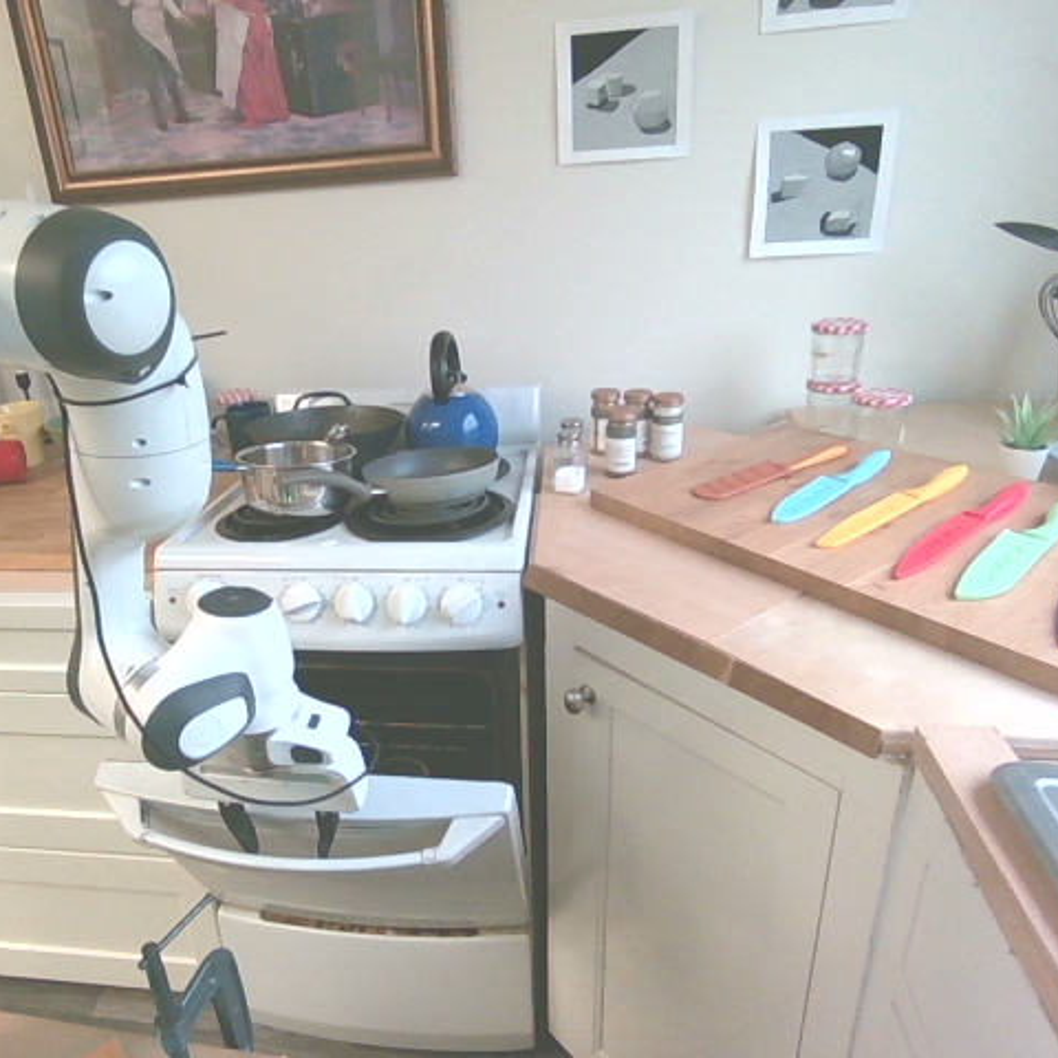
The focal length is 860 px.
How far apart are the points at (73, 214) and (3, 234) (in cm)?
4.5
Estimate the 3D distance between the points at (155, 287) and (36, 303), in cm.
7.2
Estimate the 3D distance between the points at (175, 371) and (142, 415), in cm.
4.1
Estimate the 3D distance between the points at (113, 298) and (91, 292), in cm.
1.3
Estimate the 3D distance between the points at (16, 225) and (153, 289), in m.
0.083
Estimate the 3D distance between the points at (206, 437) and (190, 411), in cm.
2.8
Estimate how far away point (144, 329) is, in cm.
53.5
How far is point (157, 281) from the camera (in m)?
0.538
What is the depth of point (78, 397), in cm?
62.5
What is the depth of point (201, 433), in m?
0.663
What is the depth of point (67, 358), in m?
0.516
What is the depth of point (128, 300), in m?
0.516
